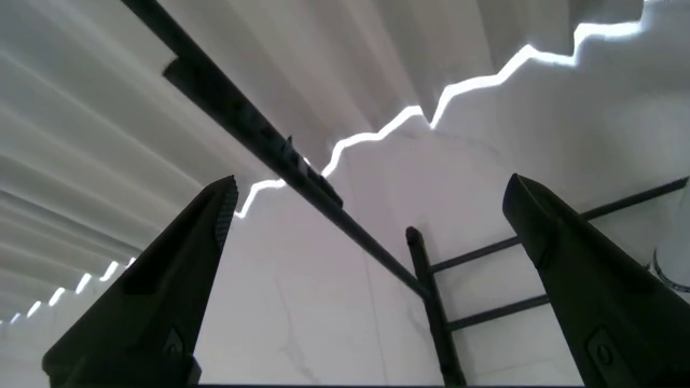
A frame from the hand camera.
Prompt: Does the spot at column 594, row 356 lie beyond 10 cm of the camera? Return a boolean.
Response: True

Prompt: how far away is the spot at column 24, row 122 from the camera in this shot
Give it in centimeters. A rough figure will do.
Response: Approximately 98 cm.

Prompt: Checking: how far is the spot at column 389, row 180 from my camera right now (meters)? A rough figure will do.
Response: Approximately 1.11 m.

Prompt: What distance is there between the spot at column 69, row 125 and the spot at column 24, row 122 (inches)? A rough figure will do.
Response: Approximately 4 in.

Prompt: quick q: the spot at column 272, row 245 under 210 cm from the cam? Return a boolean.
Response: True

